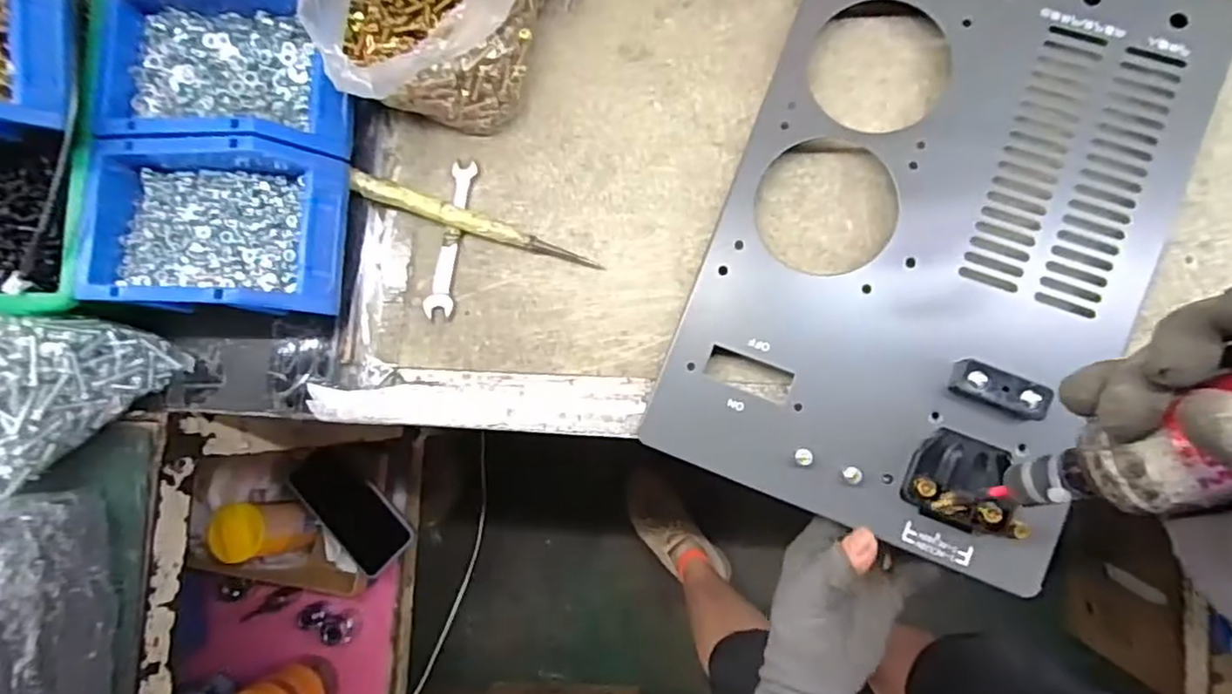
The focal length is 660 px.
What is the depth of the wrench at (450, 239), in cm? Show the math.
Opposite edges: (465, 160), (433, 318)
Real size parallel to the image plane ≈ 11.3 cm
Size in pixels = √((465 - 433)² + (318 - 160)²) = 161 px
Distance from the camera = focal length × real size / size in pixels = 660 × 11.3 / 161 = 46.3 cm
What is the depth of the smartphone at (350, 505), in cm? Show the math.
Opposite edges: (307, 455), (395, 558)
Real size parallel to the image plane ≈ 16.2 cm
Size in pixels = √((395 - 307)² + (558 - 455)²) = 135 px
Distance from the camera = focal length × real size / size in pixels = 660 × 16.2 / 135 = 79.2 cm
